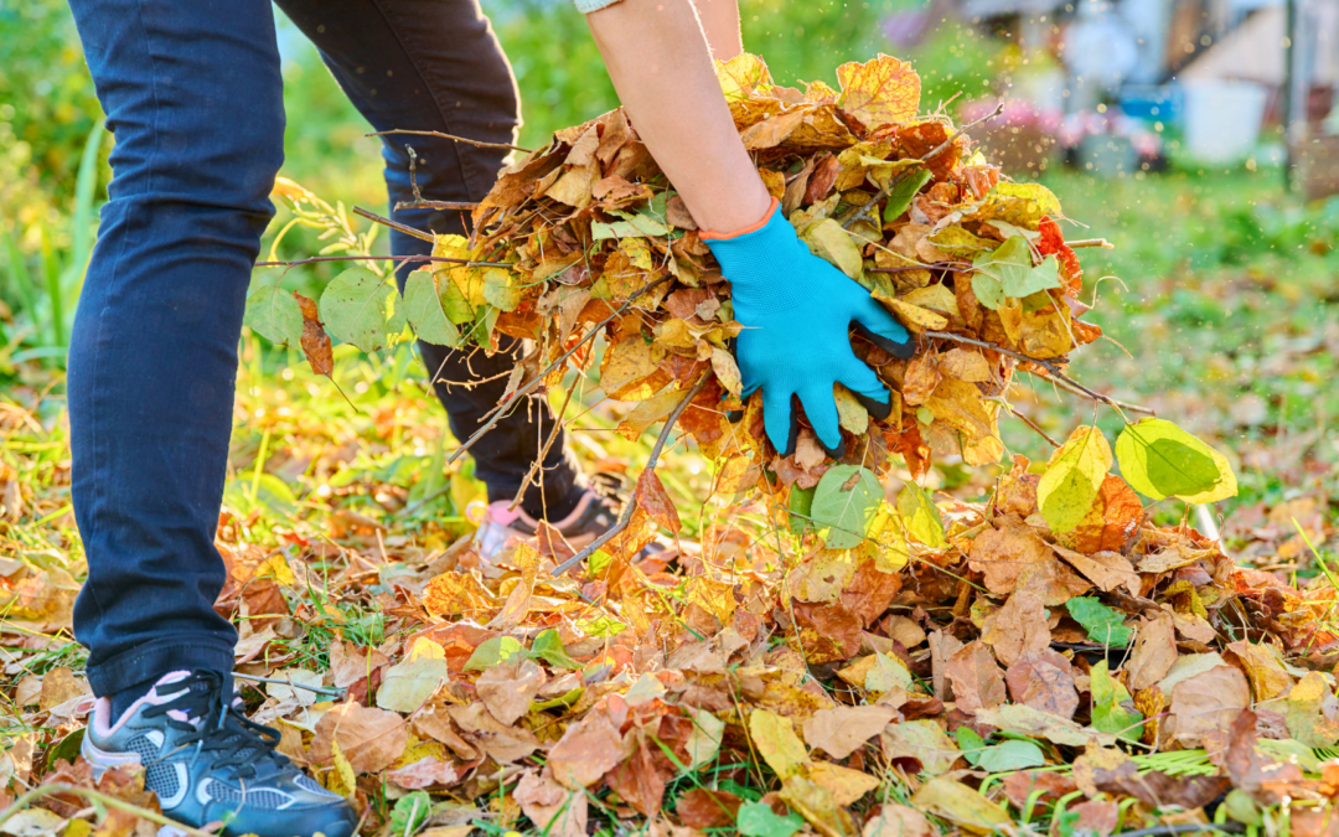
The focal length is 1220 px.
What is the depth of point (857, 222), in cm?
101.2
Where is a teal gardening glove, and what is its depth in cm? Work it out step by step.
Position in the image: (801, 330)
Endpoints: (753, 228), (841, 453)
Apparent size = √((841 - 753)² + (453 - 228)²) = 242 px
Actual size ≈ 19.5 cm
Distance from the camera = focal length × actual size / apparent size = 1220 × 19.5 / 242 = 98.3 cm
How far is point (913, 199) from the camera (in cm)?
99.8
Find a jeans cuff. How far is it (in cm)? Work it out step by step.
Position in the image: (160, 662)
Endpoints: (88, 678), (232, 647)
Apparent size = √((232 - 88)² + (678 - 647)²) = 147 px
Actual size ≈ 10.7 cm
Distance from the camera = focal length × actual size / apparent size = 1220 × 10.7 / 147 = 88.8 cm
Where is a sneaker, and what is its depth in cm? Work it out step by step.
Position in the image: (526, 525)
Endpoints: (475, 531), (618, 516)
Apparent size = √((618 - 475)² + (531 - 516)²) = 144 px
Actual size ≈ 16.2 cm
Distance from the camera = focal length × actual size / apparent size = 1220 × 16.2 / 144 = 137.2 cm
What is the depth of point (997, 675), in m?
0.962
